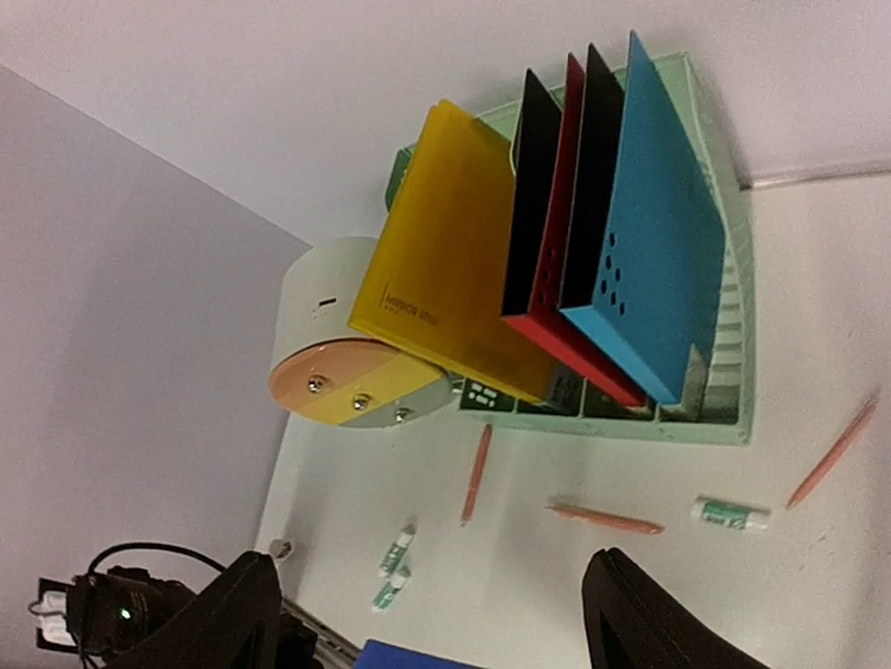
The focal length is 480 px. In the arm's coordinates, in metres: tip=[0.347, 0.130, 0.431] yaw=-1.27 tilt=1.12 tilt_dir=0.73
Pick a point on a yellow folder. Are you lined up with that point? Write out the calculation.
Yellow folder: at (428, 300)
Going straight down, the gripper lands at: (721, 545)
Gap right in the picture ~ -0.154 m
Gap up in the picture ~ 0.222 m
Picture right, in the arm's axes = (cos(yaw), sin(yaw)) = (cos(-1.27), sin(-1.27)) = (0.296, -0.955)
Picture up, in the arm's axes = (-sin(yaw), cos(yaw)) = (0.955, 0.296)
Move = gap right * picture right + gap up * picture up = -0.154 * (0.296, -0.955) + 0.222 * (0.955, 0.296) = (0.166, 0.213) m
Target = tip + move = (0.347, 0.130) + (0.166, 0.213) = (0.513, 0.343) m
Distance to move = sqrt(0.166**2 + 0.213**2) = 0.270 m
Lined up (within 0.02 m)? 0.270 >= 0.02, so no
